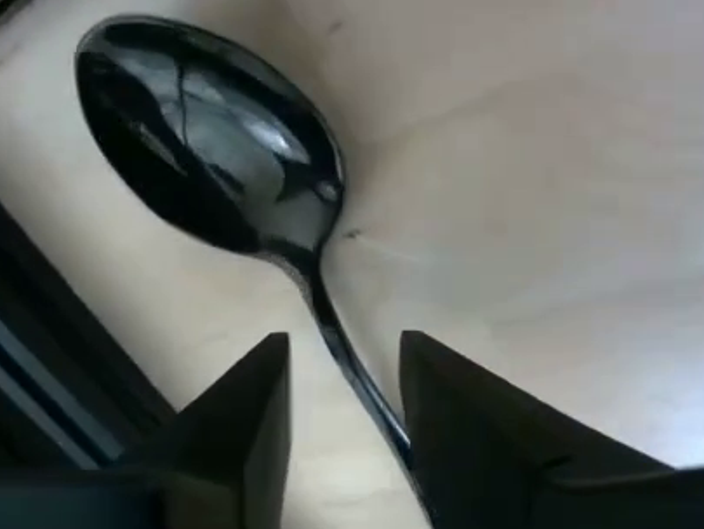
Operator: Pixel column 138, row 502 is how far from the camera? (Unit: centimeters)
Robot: About 3.4 cm.
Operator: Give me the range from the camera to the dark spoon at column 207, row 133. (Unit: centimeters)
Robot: About 9.0 cm.
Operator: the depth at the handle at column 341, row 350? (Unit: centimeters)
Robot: About 12.5 cm.
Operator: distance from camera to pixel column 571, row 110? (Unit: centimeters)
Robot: About 9.4 cm.
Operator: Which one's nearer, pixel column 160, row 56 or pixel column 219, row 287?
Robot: Pixel column 160, row 56.
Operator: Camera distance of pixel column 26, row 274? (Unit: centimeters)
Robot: About 12.9 cm.
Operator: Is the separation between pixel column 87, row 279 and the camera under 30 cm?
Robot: Yes.
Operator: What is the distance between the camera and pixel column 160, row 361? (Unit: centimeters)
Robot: About 14.5 cm.
